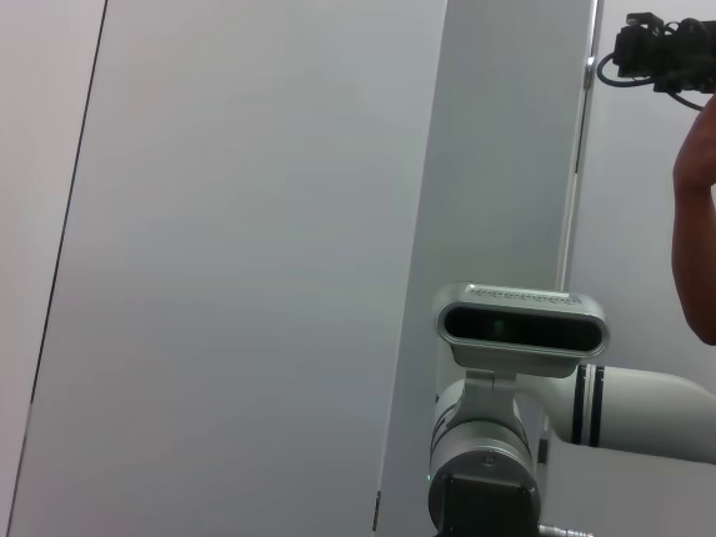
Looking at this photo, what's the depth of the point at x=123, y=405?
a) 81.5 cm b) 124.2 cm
a
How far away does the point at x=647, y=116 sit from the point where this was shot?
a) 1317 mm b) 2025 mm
a
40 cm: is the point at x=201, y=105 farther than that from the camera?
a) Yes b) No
a
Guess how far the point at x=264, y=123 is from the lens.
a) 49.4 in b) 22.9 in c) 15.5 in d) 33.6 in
d
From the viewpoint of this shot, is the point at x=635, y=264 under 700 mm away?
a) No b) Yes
a
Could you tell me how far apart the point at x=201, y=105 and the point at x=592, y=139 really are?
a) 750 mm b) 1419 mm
a
